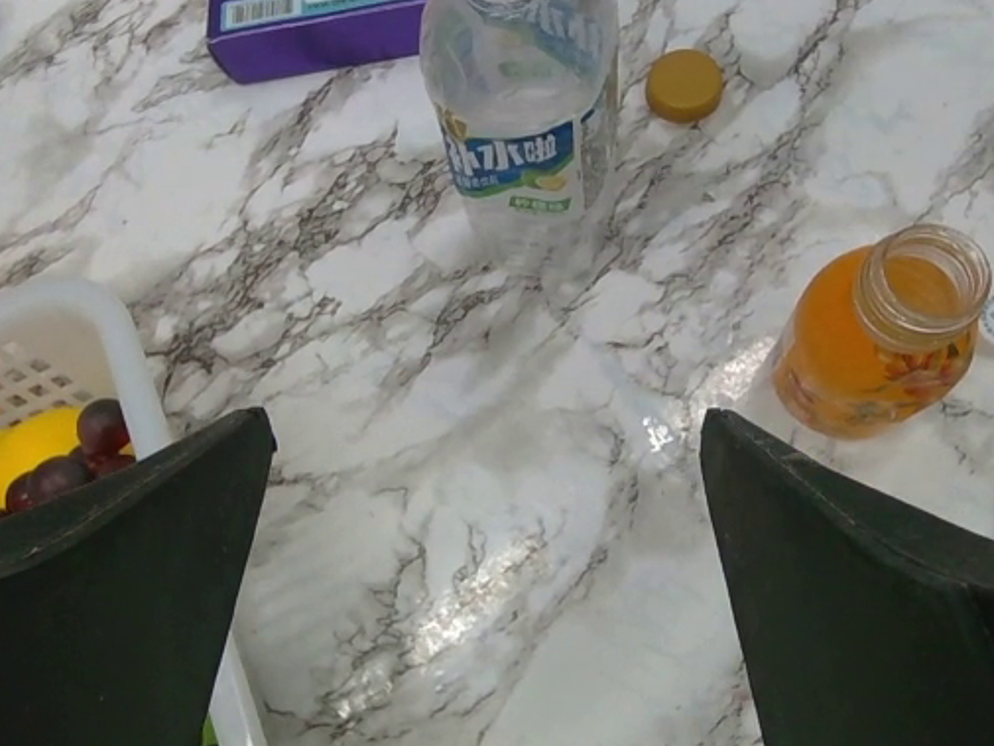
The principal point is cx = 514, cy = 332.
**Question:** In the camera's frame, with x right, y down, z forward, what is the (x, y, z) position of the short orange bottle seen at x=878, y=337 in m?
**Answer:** (0.124, 0.002, 0.262)

